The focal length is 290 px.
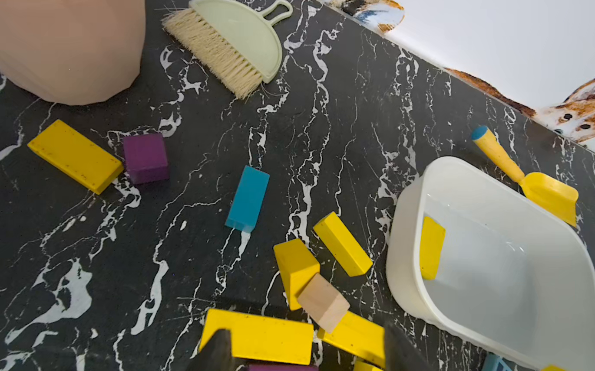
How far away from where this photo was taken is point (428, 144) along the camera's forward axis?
0.392 meters

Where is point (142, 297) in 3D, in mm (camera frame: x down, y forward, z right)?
(81, 235, -120)

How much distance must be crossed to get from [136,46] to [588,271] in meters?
0.502

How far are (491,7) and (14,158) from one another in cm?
57.0

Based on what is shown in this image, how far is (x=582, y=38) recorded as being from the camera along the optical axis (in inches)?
15.87

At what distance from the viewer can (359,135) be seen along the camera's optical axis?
1.177 ft

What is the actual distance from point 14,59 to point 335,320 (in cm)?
28.7

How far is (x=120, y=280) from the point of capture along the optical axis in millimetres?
234

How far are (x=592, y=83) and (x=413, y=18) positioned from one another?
31.3 cm

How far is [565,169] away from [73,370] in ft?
2.264

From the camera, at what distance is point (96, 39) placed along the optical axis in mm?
198

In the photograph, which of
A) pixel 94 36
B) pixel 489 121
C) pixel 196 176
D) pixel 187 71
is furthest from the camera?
pixel 489 121

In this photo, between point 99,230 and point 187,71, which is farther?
point 187,71

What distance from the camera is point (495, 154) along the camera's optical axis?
1.301ft

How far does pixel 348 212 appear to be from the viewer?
1.043 feet

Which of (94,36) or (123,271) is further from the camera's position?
(123,271)

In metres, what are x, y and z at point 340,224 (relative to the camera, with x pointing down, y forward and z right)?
(0.035, 0.277, 0.042)

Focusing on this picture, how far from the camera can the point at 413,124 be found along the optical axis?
39.5cm

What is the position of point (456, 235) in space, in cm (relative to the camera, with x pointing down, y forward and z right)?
(5.8, 35.1, 19.6)

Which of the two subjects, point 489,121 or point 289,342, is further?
point 489,121

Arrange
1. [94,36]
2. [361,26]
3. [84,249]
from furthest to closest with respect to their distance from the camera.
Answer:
1. [361,26]
2. [84,249]
3. [94,36]

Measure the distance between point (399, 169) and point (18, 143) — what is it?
372 millimetres

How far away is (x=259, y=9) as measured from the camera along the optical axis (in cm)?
37.2
